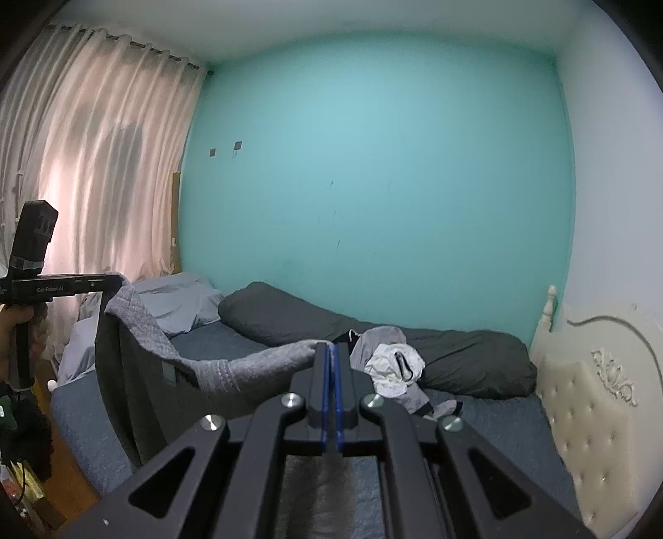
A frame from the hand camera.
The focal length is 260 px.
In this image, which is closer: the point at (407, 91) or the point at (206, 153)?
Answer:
the point at (407, 91)
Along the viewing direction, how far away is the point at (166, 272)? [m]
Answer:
1.88 metres
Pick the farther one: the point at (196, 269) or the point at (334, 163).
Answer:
the point at (196, 269)
